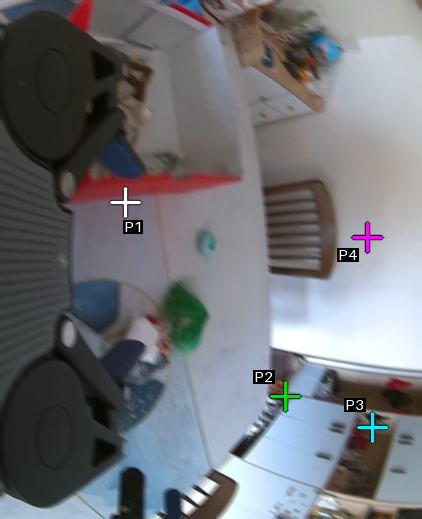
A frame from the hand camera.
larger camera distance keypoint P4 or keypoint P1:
keypoint P4
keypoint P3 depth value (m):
1.83
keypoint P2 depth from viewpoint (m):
2.47
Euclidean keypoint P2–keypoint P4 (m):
2.19
